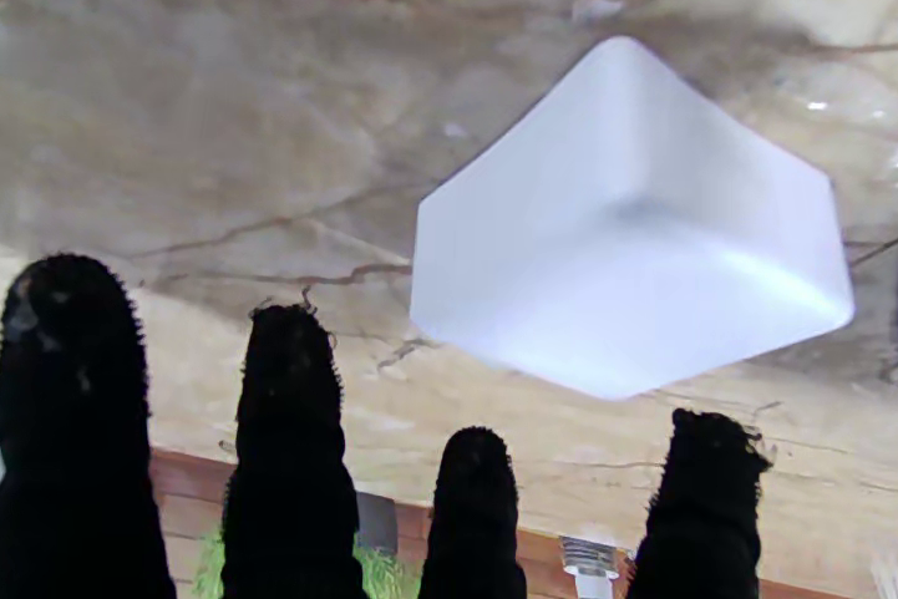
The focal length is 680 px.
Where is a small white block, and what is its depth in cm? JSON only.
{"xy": [629, 242], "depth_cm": 9.9}
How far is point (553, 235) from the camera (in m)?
0.102
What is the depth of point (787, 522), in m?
0.364
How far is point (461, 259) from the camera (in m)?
0.121
